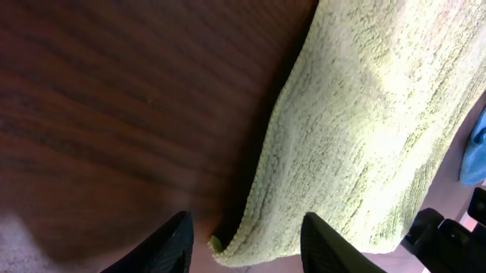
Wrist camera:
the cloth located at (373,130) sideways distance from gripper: Right: 8.9 centimeters
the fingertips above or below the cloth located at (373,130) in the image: Below
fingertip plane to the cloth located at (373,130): 8.4 centimeters
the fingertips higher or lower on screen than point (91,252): Higher
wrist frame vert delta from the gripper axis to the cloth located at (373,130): Up: 0.2 centimeters
